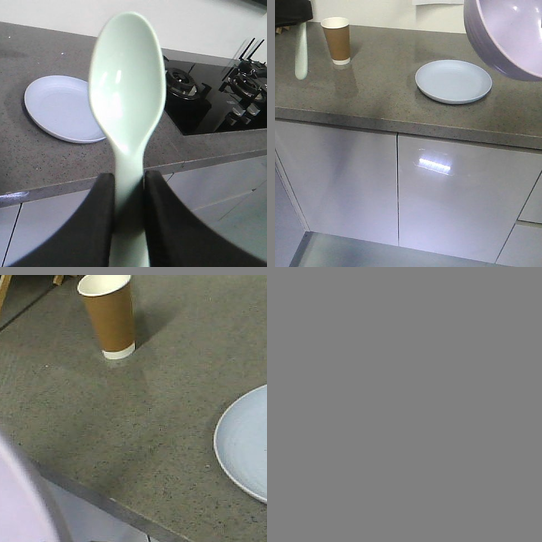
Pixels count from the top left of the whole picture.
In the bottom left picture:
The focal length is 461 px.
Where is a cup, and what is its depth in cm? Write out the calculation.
Pixel: (110, 312)
Opposite edges: (88, 315), (133, 312)
Apparent span = √((133 - 88)² + (315 - 312)²) = 45 px
True span ≈ 7.4 cm
Distance = focal length × true span / apparent span = 461 × 7.4 / 45 = 75.8 cm
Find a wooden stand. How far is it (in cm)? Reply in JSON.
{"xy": [5, 281], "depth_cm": 97.7}
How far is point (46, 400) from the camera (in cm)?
78.5
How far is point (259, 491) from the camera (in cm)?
52.9
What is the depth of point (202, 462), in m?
0.598
